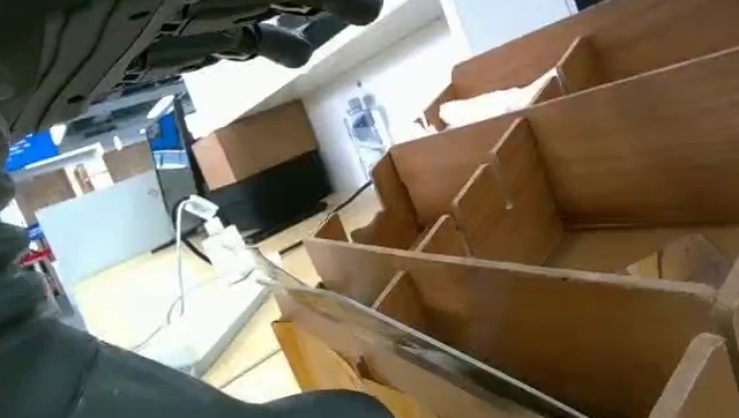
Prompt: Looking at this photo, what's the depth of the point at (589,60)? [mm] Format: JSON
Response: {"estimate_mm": 201}

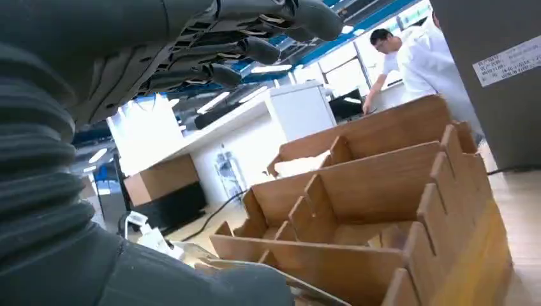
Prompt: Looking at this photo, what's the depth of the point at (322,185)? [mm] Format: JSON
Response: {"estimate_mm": 230}

